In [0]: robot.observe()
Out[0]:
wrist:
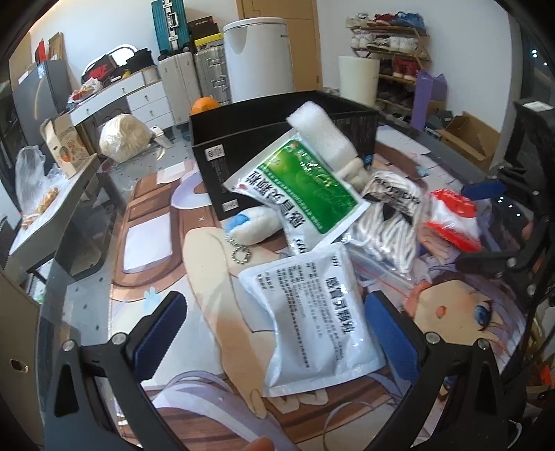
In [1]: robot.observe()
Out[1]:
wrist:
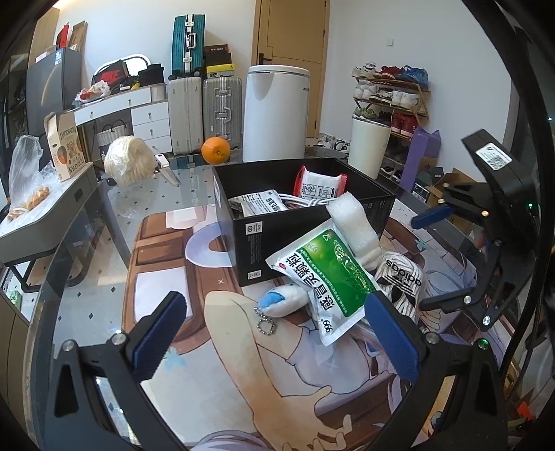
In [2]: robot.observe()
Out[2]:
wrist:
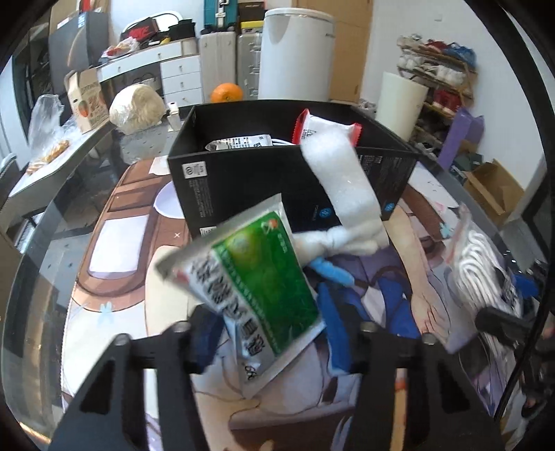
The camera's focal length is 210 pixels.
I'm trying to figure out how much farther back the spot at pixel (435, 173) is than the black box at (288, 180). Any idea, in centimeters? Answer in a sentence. The spot at pixel (435, 173) is 14.6 cm farther back.
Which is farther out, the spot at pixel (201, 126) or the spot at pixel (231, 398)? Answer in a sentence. The spot at pixel (201, 126) is the farther one.
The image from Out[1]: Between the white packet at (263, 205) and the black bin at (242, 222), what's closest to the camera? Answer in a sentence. The black bin is nearer the lens.
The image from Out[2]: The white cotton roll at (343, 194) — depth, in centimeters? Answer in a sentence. I'd estimate 10.2 cm.
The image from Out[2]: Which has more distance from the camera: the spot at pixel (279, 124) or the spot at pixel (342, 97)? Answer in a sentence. It would be the spot at pixel (342, 97).
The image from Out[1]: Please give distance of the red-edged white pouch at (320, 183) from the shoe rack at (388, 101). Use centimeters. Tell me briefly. Looks like 156.1 cm.
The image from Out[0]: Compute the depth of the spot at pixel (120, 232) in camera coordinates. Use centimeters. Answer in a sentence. I'd estimate 19.5 cm.
